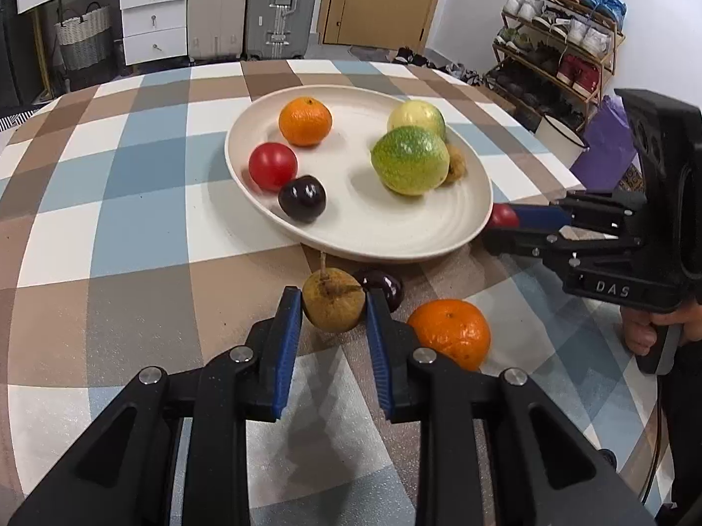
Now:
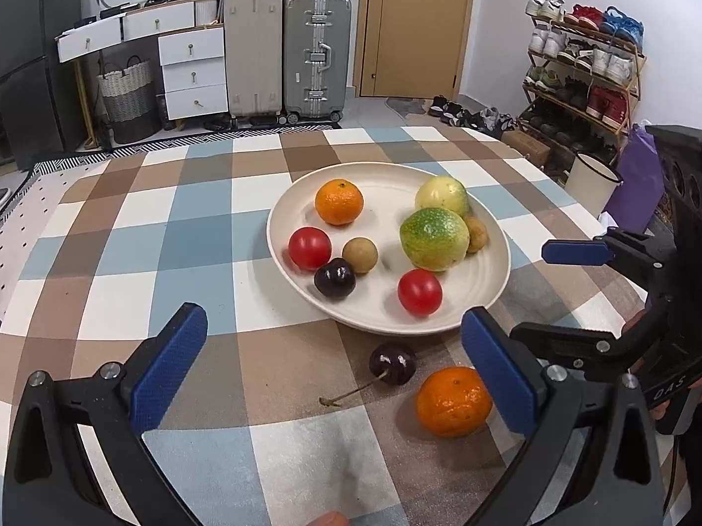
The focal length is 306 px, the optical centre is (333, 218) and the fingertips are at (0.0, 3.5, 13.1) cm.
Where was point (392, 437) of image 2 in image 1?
[376, 384]
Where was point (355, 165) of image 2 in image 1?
[323, 87]
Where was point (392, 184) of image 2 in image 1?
[362, 109]
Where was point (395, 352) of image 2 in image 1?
[381, 273]
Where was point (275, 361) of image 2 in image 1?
[234, 295]
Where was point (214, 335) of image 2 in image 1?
[161, 267]
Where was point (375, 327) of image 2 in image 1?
[351, 250]
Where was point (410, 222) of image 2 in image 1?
[384, 141]
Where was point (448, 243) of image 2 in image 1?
[428, 163]
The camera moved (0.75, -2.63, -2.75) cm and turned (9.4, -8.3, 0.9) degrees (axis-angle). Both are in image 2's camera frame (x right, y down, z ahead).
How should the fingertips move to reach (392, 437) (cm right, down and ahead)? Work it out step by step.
Same point in image 1: (376, 384)
Lens distortion: too large to triangulate
Depth by eye ≈ 15.5 cm
Right of the camera ≈ 3.8 cm
Down from the camera ≈ 14.0 cm
Offset = (right, down, depth) - fingertips = (3.8, 14.0, 15.5) - (0.0, 3.5, 13.1) = (3.8, 10.5, 2.4) cm
Would closing now pinch that exact spot? no
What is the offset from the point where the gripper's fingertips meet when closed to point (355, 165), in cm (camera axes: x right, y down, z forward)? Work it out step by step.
Same point in image 1: (323, 87)
Lens distortion: too large to triangulate
Depth by eye ≈ 34.8 cm
Right of the camera ≈ 2.6 cm
Down from the camera ≈ -6.2 cm
Offset = (right, down, depth) - fingertips = (2.6, -6.2, 34.8) - (0.0, 3.5, 13.1) = (2.6, -9.7, 21.7) cm
Would closing now pinch that exact spot? no
